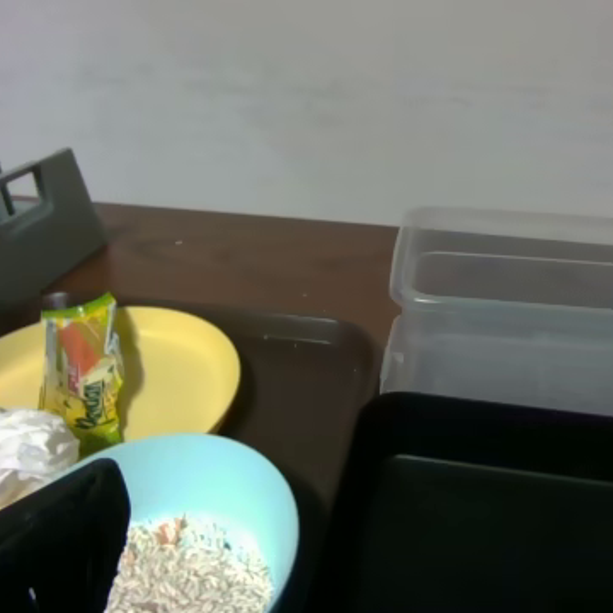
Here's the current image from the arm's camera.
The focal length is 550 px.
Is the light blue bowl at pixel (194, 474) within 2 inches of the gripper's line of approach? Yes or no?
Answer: no
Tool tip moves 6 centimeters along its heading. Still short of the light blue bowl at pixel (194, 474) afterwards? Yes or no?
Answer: yes
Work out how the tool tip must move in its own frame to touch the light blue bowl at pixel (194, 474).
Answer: left by 3.8 inches, down by 4.7 inches, forward by 5.5 inches
